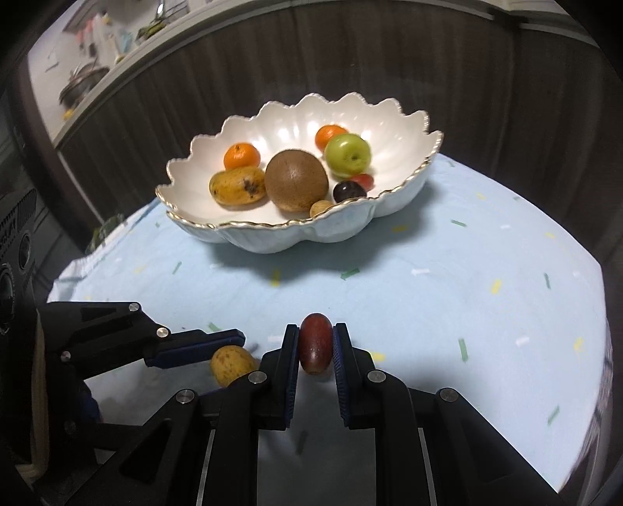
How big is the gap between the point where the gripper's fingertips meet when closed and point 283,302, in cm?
4.8

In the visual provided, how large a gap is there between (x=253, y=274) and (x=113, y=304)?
0.112m

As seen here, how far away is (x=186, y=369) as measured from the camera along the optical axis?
0.146 metres

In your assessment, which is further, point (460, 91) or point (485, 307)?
point (460, 91)

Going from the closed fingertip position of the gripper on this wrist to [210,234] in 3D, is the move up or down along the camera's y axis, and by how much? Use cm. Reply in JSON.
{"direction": "up", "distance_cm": 6.1}

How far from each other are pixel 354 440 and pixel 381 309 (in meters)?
0.085

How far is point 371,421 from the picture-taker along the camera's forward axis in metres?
0.066

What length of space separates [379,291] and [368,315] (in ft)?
0.068

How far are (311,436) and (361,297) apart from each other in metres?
0.097

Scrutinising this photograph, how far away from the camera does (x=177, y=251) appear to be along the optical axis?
0.226 meters

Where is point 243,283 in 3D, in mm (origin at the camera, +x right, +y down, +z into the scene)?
(-57, 12, 186)

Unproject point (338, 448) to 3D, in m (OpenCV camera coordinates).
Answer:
(0.013, 0.099, 0.104)

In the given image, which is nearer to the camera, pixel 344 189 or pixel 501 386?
pixel 501 386

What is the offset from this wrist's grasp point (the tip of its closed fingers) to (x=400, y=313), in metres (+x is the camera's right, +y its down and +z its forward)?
(0.055, -0.006, 0.020)

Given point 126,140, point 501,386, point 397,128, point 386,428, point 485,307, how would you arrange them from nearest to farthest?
point 386,428, point 501,386, point 485,307, point 397,128, point 126,140

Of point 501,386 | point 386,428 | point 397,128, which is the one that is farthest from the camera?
point 397,128

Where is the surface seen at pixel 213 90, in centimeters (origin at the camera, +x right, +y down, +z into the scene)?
(-23.5, -41.1, 40.8)

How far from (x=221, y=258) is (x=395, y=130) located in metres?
0.233

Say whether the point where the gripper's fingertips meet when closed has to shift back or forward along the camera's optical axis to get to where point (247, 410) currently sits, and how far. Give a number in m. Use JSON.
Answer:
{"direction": "back", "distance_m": 0.067}

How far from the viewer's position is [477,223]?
7.28 inches

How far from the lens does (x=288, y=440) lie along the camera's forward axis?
110mm

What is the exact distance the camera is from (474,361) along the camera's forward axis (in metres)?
0.117

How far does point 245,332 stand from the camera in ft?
0.523

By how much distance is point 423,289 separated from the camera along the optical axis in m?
0.157

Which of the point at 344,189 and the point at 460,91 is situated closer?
the point at 344,189

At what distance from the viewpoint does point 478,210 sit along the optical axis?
0.195m

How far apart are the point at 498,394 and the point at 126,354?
0.701ft
